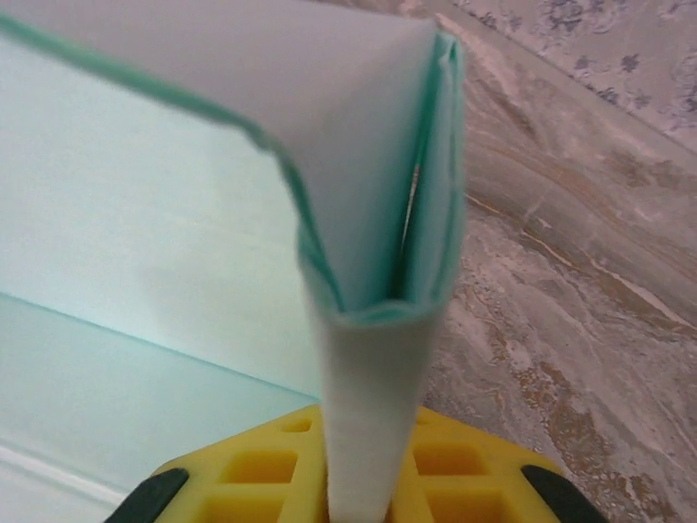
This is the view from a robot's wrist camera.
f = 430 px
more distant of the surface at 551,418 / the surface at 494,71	the surface at 494,71
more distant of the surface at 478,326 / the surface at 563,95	the surface at 563,95
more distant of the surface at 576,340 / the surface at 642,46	the surface at 642,46
